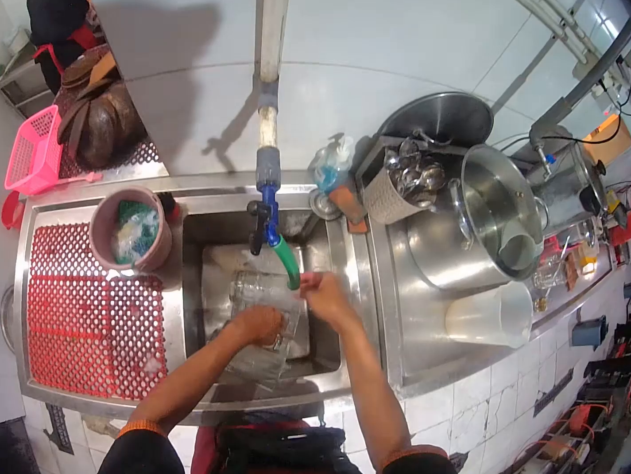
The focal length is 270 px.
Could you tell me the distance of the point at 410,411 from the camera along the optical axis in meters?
1.361

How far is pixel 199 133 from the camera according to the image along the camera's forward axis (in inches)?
19.19

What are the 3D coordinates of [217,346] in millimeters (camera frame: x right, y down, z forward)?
(-157, 183, 405)

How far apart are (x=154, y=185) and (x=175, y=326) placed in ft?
1.165

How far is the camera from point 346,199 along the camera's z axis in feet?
2.158

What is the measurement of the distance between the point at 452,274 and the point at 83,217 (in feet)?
3.230

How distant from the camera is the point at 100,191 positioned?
54.6cm

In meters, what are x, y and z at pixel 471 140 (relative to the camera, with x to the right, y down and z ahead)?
(0.420, -0.249, 0.603)

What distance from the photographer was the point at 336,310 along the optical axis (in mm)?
425

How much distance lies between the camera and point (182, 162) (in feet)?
1.854

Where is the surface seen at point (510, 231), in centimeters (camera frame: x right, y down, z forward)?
(50.5, -1.5, 57.0)

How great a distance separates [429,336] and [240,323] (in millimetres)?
481

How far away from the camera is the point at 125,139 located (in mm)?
563

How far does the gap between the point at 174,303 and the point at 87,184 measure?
16.86 inches

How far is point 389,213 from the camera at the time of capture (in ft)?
1.981

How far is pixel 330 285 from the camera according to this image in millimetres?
456

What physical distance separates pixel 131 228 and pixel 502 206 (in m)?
0.971
